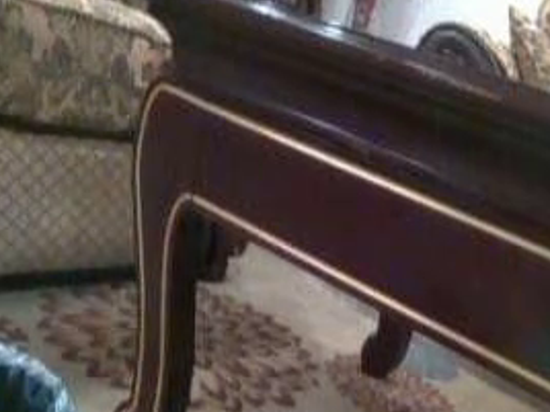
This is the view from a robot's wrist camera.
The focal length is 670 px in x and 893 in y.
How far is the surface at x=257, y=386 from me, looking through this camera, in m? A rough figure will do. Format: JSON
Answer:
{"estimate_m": 1.29}
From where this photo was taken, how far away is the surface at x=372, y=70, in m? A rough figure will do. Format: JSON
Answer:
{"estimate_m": 0.70}
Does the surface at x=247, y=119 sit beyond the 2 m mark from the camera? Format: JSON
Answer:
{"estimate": false}
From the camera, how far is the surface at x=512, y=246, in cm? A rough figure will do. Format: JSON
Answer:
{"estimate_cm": 63}
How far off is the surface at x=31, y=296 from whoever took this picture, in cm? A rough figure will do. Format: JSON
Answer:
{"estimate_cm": 139}
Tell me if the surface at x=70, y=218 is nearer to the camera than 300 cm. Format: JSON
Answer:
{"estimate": true}
